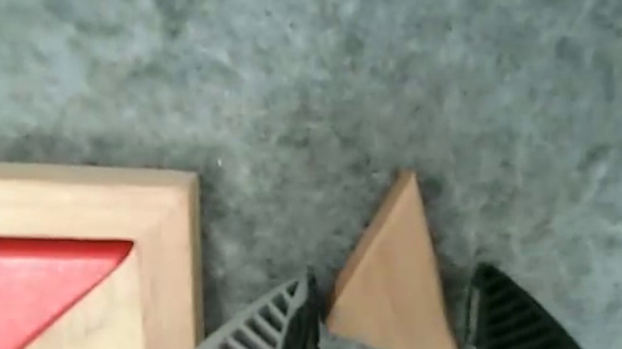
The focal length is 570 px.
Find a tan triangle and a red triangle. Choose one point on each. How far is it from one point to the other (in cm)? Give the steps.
Tan triangle: at (388, 306), depth ~ 11.4 cm
Red triangle: at (28, 279), depth ~ 9.9 cm
Difference in the image plane ~ 6.3 cm
Depth difference = 11.4 - 9.9 = 1.5 cm
Total distance = sqrt(difference in the image plane**2 + depth difference**2) = sqrt(6.3**2 + 1.5**2) = 6.5 cm
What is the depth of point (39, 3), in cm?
9.3
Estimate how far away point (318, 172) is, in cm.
10.9
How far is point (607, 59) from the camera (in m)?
0.108
